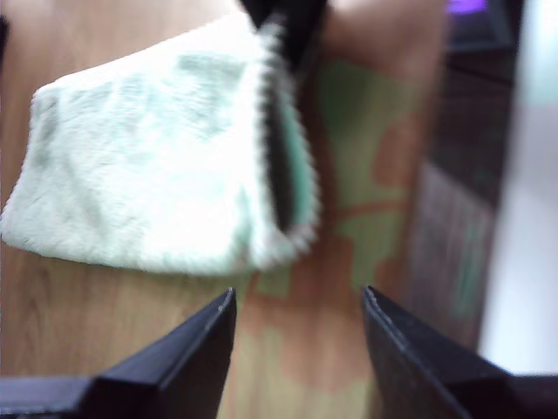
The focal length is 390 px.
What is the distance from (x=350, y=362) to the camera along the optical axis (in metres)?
0.159

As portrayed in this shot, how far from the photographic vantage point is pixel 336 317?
165 mm

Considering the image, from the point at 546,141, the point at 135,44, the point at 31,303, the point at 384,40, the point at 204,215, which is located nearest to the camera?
the point at 546,141

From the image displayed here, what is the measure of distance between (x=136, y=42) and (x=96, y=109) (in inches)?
2.07

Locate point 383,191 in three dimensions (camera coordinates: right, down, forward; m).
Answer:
(0.039, -0.009, 0.158)

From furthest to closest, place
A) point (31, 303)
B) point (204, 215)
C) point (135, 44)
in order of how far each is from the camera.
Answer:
point (31, 303), point (135, 44), point (204, 215)

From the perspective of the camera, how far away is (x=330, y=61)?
0.177 metres

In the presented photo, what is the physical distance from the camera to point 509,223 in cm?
13.2

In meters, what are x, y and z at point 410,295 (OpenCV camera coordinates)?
(0.047, 0.030, 0.149)

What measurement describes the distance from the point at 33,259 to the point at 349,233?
287 millimetres

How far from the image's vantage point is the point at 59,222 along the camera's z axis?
0.893 ft

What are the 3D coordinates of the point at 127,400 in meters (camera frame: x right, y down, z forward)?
(-0.026, 0.031, 0.066)

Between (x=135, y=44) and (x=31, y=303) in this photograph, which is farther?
(x=31, y=303)

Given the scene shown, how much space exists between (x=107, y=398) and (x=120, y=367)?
0.026 metres

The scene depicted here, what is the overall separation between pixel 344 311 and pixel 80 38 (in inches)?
11.87

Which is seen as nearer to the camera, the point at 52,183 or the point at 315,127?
the point at 315,127

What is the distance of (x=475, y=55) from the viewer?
5.62 inches

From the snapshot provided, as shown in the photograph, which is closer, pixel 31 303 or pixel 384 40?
pixel 384 40

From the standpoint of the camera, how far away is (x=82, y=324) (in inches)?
10.86

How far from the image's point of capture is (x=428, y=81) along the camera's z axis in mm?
151

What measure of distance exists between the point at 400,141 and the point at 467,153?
0.025 meters

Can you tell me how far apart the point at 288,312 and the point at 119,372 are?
4.06 inches

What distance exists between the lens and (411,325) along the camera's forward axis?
101 millimetres
